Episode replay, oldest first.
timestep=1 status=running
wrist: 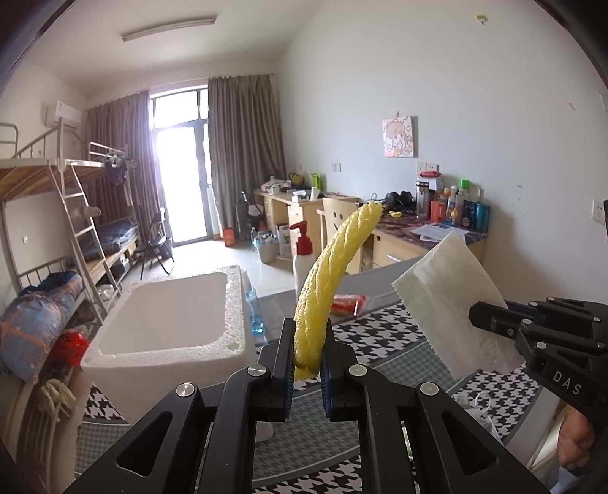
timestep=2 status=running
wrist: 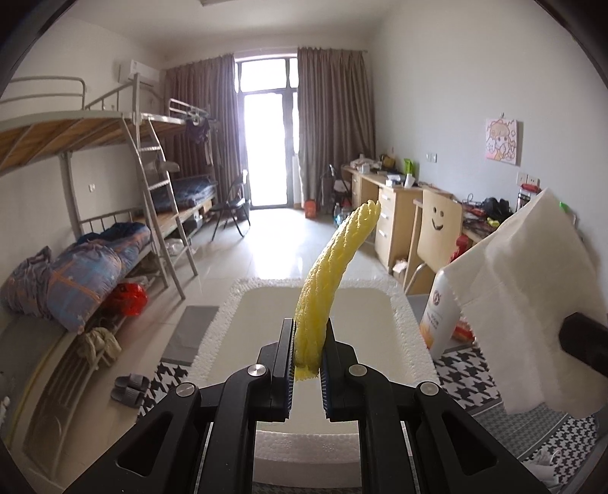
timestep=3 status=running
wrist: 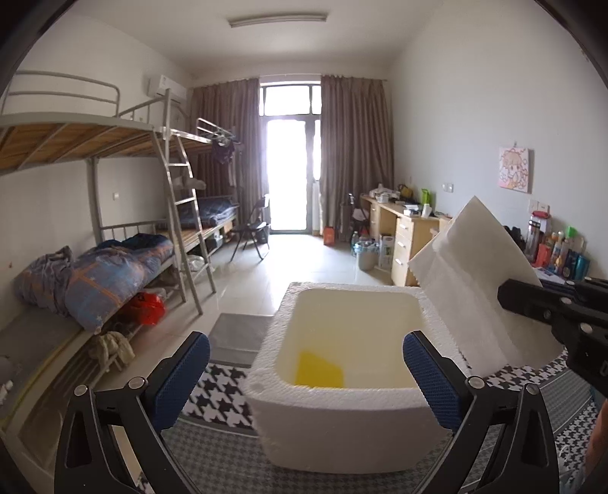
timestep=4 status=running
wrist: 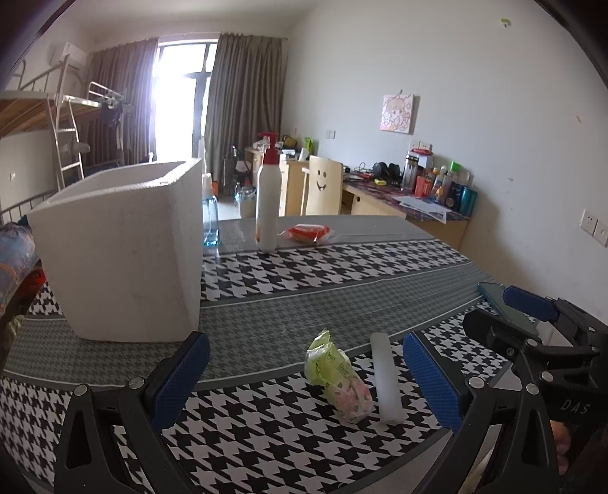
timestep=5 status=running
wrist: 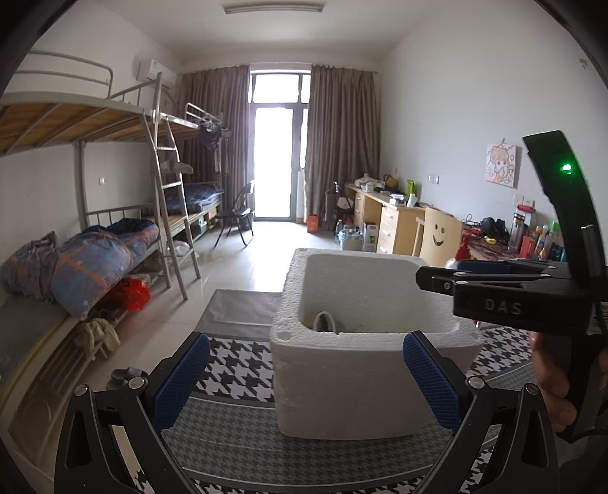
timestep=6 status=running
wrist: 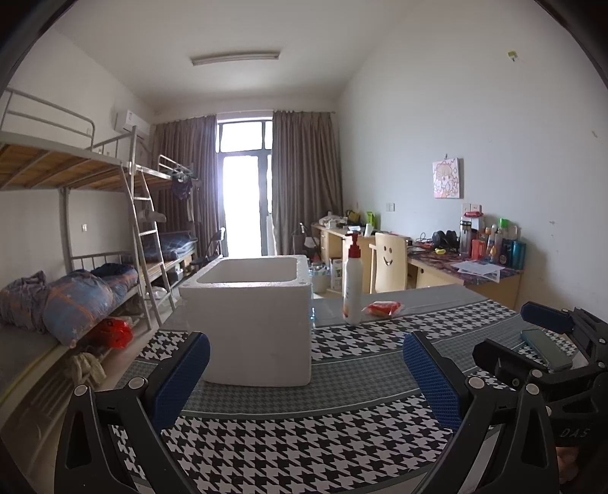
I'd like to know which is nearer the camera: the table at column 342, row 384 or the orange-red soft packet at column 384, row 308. The table is nearer the lens.
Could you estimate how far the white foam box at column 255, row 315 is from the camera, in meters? Around 0.28 meters.
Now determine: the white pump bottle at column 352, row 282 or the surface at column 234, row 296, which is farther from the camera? The white pump bottle at column 352, row 282 is farther.
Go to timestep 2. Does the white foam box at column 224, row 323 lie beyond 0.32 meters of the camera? no
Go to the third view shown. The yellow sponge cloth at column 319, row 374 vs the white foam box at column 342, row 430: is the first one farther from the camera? yes
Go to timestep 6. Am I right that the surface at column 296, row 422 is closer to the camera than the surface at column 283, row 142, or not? yes
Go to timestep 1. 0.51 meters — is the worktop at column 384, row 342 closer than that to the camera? yes
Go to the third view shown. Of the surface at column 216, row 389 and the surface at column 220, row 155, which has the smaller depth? The nearer one is the surface at column 216, row 389.
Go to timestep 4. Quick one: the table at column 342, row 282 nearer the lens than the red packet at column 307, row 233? yes
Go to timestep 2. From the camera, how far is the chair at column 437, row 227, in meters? Roughly 1.08 meters.
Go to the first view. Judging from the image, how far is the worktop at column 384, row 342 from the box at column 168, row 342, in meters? Close to 0.36 meters.
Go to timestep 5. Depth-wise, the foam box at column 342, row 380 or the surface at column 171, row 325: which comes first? The foam box at column 342, row 380 is in front.
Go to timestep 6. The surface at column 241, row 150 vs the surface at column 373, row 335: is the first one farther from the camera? yes
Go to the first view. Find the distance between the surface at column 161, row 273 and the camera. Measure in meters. About 2.54 meters from the camera.
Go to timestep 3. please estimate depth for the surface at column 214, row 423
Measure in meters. That's 0.25 meters.
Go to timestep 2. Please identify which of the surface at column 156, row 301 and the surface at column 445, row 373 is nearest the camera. That's the surface at column 445, row 373.
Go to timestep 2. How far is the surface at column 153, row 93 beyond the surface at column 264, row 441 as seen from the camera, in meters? It's 2.19 meters deeper.
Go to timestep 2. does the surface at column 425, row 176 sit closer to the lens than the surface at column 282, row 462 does no
